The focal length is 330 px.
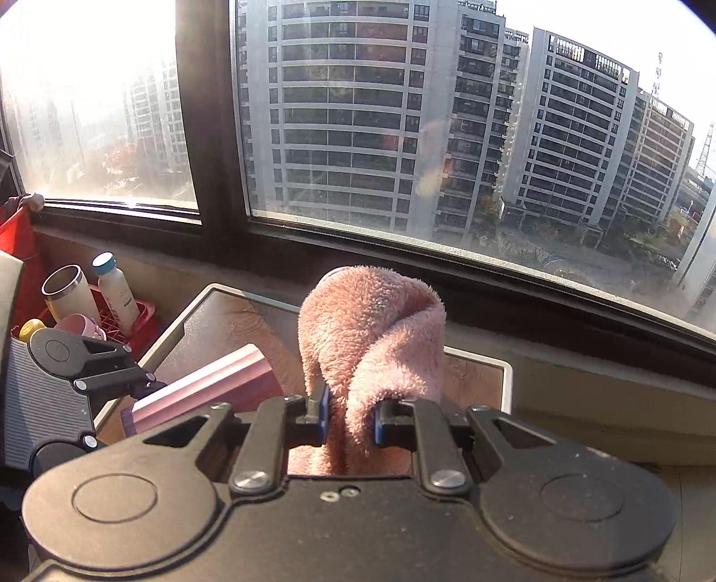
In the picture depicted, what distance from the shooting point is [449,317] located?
1.374 feet

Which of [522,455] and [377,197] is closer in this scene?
[522,455]

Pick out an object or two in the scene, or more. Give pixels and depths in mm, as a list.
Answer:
- pink cup (83, 325): 388 mm
- red basket (138, 317): 490 mm
- white bottle (115, 291): 432 mm
- steel tumbler (67, 295): 402 mm
- folded pink terry towel (370, 335): 131 mm

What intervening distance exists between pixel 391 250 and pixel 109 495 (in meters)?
0.415

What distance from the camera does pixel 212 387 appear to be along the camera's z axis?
18.1cm

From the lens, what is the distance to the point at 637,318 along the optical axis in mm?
354

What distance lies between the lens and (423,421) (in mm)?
83

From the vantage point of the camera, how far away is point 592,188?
316 mm

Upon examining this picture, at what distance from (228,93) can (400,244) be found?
0.307m

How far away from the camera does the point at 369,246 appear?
437 mm

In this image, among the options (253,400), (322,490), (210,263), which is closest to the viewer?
(322,490)

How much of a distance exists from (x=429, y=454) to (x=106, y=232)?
72.9cm

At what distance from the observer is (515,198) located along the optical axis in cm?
36.5

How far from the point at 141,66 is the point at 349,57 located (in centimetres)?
36.8

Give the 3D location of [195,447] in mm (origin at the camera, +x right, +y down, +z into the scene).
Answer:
(-36, 31, 64)

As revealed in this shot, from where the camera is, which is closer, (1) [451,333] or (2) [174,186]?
(1) [451,333]

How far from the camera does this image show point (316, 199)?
44.6cm

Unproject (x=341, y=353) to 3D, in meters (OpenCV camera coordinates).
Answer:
(-0.005, 0.018, 0.128)
